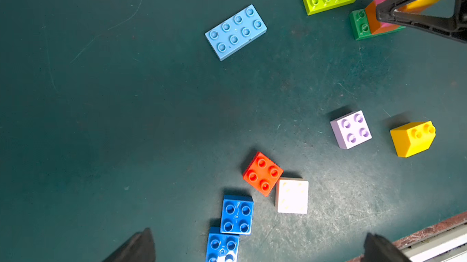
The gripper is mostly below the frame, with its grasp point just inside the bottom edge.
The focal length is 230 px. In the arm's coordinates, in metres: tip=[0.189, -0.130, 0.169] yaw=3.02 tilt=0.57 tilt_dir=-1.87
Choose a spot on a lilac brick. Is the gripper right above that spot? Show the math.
Lilac brick: pixel (350, 129)
Where the gripper would land: (243, 182)
Error right in the picture ≈ 0.116 m
Error up in the picture ≈ 0.054 m
Picture right, in the arm's axes = (cos(yaw), sin(yaw)) = (cos(3.02), sin(3.02)) = (-0.993, 0.121)
Picture up, in the arm's axes = (-sin(yaw), cos(yaw)) = (-0.121, -0.993)
Move = error right × picture right + error up × picture up = 0.116 × (-0.993, 0.121) + 0.054 × (-0.121, -0.993) = (-0.122, -0.040) m
Target = tip + move = (0.189, -0.130) + (-0.122, -0.040) = (0.067, -0.170) m
Length of the move = √((-0.122)² + (-0.040)²) = 0.128 m
Lined up (within 0.02 m)? 0.128 ≥ 0.02, so no
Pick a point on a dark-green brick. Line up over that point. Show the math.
Dark-green brick: pixel (360, 23)
Where the gripper would land: (243, 182)
Error right in the picture ≈ 0.134 m
Error up in the picture ≈ 0.170 m
Picture right, in the arm's axes = (cos(yaw), sin(yaw)) = (cos(3.02), sin(3.02)) = (-0.993, 0.121)
Picture up, in the arm's axes = (-sin(yaw), cos(yaw)) = (-0.121, -0.993)
Move = error right × picture right + error up × picture up = 0.134 × (-0.993, 0.121) + 0.170 × (-0.121, -0.993) = (-0.154, -0.153) m
Target = tip + move = (0.189, -0.130) + (-0.154, -0.153) = (0.035, -0.283) m
Length of the move = √((-0.154)² + (-0.153)²) = 0.217 m
Lined up to begin with (within 0.02 m)? 0.217 ≥ 0.02, so no
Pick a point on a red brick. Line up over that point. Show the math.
Red brick: pixel (262, 174)
Where the gripper would land: (243, 182)
Error right in the picture ≈ 0.020 m
Error up in the picture ≈ 0.010 m
Picture right, in the arm's axes = (cos(yaw), sin(yaw)) = (cos(3.02), sin(3.02)) = (-0.993, 0.121)
Picture up, in the arm's axes = (-sin(yaw), cos(yaw)) = (-0.121, -0.993)
Move = error right × picture right + error up × picture up = 0.020 × (-0.993, 0.121) + 0.010 × (-0.121, -0.993) = (-0.021, -0.008) m
Target = tip + move = (0.189, -0.130) + (-0.021, -0.008) = (0.168, -0.138) m
Length of the move = √((-0.021)² + (-0.008)²) = 0.022 m
Lined up to begin with (within 0.02 m)? 0.022 ≥ 0.02, so no
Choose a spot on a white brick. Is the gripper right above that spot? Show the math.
White brick: pixel (291, 196)
Where the gripper would land: (243, 182)
Error right in the picture ≈ 0.050 m
Error up in the picture ≈ -0.011 m
Picture right, in the arm's axes = (cos(yaw), sin(yaw)) = (cos(3.02), sin(3.02)) = (-0.993, 0.121)
Picture up, in the arm's axes = (-sin(yaw), cos(yaw)) = (-0.121, -0.993)
Move = error right × picture right + error up × picture up = 0.050 × (-0.993, 0.121) + (-0.011) × (-0.121, -0.993) = (-0.048, 0.017) m
Target = tip + move = (0.189, -0.130) + (-0.048, 0.017) = (0.141, -0.113) m
Length of the move = √((-0.048)² + 0.017²) = 0.051 m
Lined up (within 0.02 m)? 0.051 ≥ 0.02, so no
